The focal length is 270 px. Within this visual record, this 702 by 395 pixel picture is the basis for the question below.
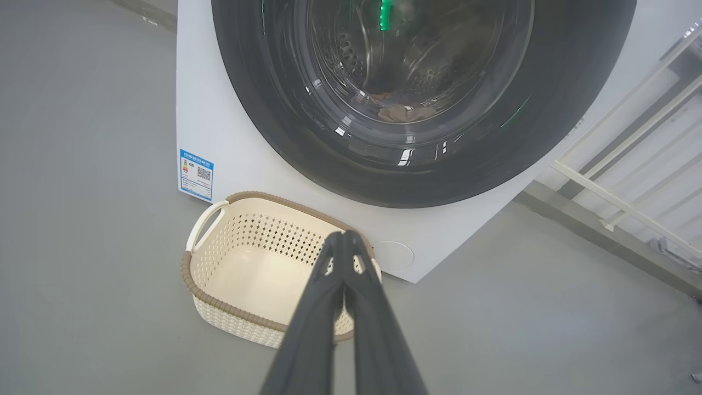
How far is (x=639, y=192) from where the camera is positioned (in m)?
1.374

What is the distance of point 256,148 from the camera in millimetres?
470

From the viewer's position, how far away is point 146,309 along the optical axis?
41.4cm

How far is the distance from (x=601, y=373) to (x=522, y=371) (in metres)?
0.320

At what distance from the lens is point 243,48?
34.3 cm

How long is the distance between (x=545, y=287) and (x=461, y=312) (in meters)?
0.464

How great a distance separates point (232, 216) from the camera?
1.578 ft

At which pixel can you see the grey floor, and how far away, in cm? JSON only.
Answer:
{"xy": [81, 164], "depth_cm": 52.8}

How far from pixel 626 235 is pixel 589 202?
0.311 metres

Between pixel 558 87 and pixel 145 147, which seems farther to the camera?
pixel 145 147

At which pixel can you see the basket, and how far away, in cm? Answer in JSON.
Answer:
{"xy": [257, 233], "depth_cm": 54.2}

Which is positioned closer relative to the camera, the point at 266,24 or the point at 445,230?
the point at 266,24

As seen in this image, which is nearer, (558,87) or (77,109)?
(558,87)

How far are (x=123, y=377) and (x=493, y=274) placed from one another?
2.986 ft

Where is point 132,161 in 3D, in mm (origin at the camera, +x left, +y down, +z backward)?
(498, -72, -589)

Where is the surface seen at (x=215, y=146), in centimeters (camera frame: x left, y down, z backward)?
(24.7, -8.3, -48.0)

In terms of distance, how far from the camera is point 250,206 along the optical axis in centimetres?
49.9

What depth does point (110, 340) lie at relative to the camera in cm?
36.7

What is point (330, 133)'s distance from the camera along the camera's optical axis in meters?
0.407
